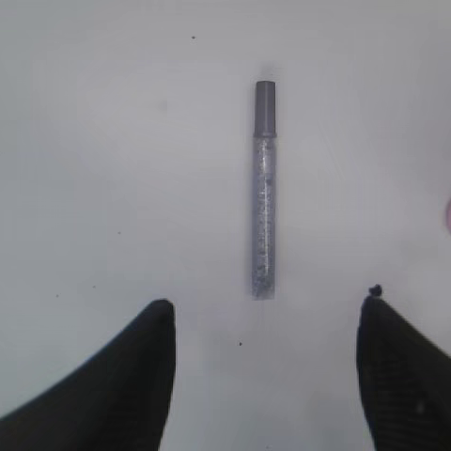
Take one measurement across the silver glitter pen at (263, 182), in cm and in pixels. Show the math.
True span ~ 12.8 cm
Endpoints: (263, 299), (264, 81)
Span in pixels = sqrt((264 - 263)**2 + (299 - 81)**2) = 218 px
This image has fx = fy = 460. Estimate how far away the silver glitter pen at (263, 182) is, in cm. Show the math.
Distance from the camera = focal length * true span / span in pixels = 460 * 12.8 / 218 = 27.0 cm
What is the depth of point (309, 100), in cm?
27.9
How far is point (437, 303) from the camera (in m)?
0.294
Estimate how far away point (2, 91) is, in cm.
26.5
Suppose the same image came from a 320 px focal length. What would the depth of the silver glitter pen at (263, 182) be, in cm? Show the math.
Distance from the camera = focal length * true span / span in pixels = 320 * 12.8 / 218 = 18.8 cm
